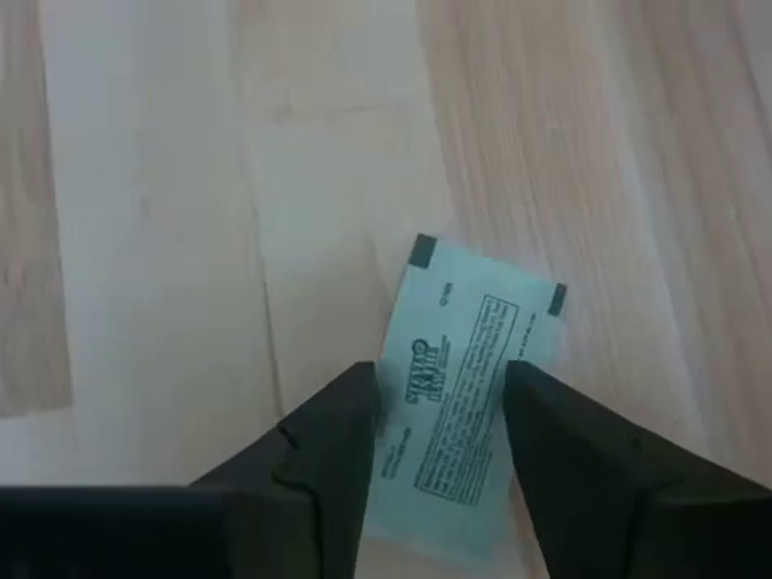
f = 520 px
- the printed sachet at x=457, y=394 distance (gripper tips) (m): 0.016
